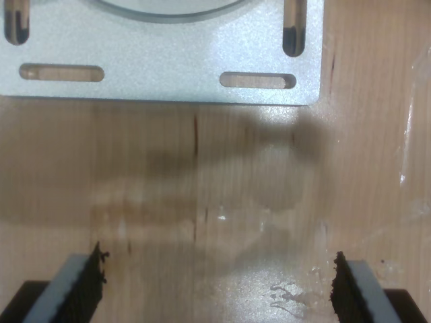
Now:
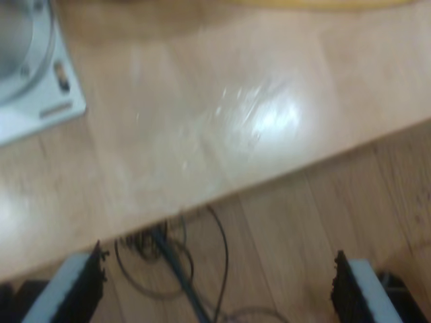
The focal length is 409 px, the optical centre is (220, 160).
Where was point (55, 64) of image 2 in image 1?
out of view
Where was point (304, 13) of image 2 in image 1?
out of view
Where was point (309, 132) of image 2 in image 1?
out of view
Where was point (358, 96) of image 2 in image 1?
out of view
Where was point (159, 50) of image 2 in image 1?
out of view
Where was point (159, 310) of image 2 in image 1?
hidden
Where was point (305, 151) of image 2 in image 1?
out of view
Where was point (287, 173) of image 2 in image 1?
out of view
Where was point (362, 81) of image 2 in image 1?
out of view
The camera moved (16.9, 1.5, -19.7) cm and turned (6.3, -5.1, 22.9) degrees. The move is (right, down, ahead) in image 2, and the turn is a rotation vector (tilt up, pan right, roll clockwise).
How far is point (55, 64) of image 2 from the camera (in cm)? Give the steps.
Match in image 1: out of view, so can't triangulate
Depth ≈ 36.5 cm
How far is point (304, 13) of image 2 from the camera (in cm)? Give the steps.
Match in image 1: out of view, so can't triangulate
Depth ≈ 36.6 cm
